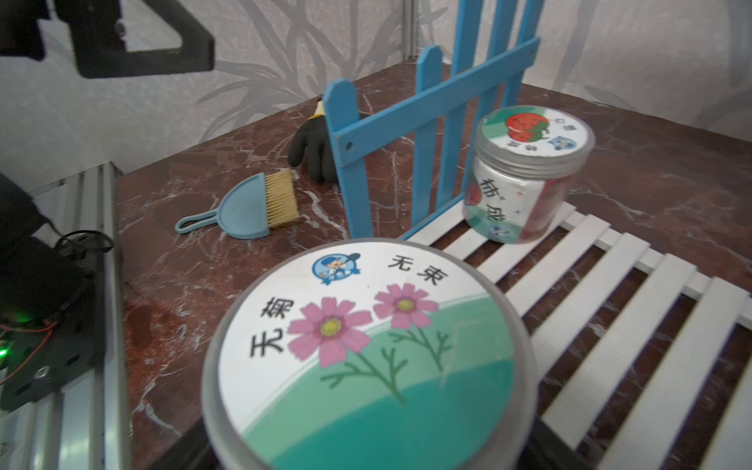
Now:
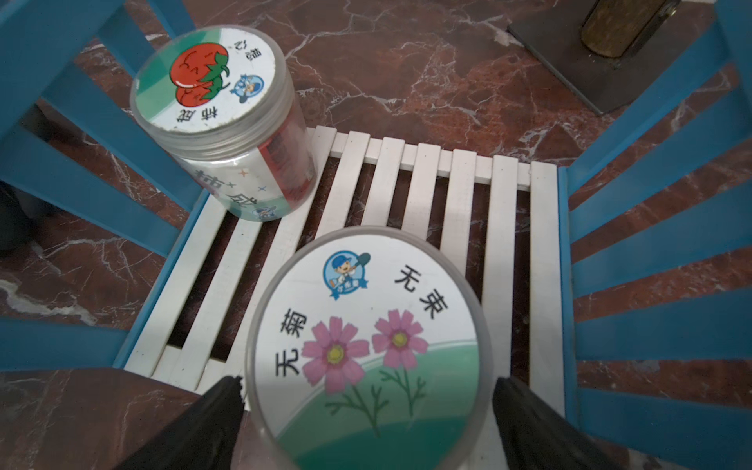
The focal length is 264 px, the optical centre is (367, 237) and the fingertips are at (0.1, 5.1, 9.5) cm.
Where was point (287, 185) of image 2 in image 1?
[531, 221]
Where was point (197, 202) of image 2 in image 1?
[446, 204]
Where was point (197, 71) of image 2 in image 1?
[524, 125]
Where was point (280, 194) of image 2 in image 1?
[523, 224]
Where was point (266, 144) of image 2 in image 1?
[551, 181]
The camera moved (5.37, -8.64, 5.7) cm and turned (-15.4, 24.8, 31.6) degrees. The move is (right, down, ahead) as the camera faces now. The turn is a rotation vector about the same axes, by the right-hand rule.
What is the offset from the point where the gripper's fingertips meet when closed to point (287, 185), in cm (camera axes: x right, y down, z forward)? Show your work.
Same point in image 1: (531, 221)
Lens distortion: small
With the camera's turn undone = (531, 221) rotated by (15.4, -24.8, -31.6) degrees = (363, 105)
Shift in y = 105 − 185 = -80 px
Pixels from centre = 105 − 237 = -132 px
Depth = (focal length × move down − pixels from centre × move ahead) / shift = (264 × (-8.64) − (-132) × 5.7) / (-80) = (-2280.96 − (-752.4)) / (-80) = -1528.56 / (-80) = 19.1 cm
Right of the camera ≈ -5.8 cm
Down from the camera ≈ -3.5 cm
From the fingertips = (right, down, depth) − fingertips = (-5.8, -3.5, 19.1) − (0.1, 5.1, 9.5) = (-5.9, -8.6, 9.6) cm
Between the fingers? no
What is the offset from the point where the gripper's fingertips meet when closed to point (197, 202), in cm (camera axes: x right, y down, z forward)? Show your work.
Same point in image 1: (446, 204)
Lens distortion: small
With the camera's turn undone = (446, 204) rotated by (15.4, -24.8, -31.6) degrees = (284, 123)
Shift in x = 284 − 197 = 87 px
Pixels from centre = 284 − 367 = -83 px
Depth = (focal length × move right − pixels from centre × move ahead) / shift = (264 × 5.37 − (-83) × 5.7) / 87 = (1417.68 − (-473.1)) / 87 = 1890.78 / 87 = 21.7 cm
Right of the camera ≈ -14.0 cm
Down from the camera ≈ -2.6 cm
From the fingertips = (right, down, depth) − fingertips = (-14.0, -2.6, 21.7) − (0.1, 5.1, 9.5) = (-14.1, -7.7, 12.2) cm
Between the fingers? no
